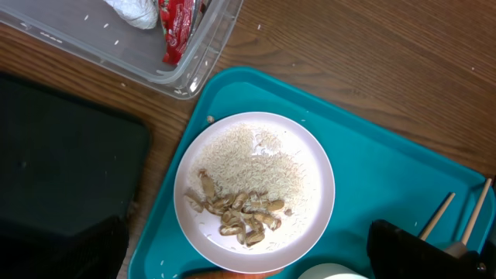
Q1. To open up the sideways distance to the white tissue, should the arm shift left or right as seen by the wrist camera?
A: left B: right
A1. B

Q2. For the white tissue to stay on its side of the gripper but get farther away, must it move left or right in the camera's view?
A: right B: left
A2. B

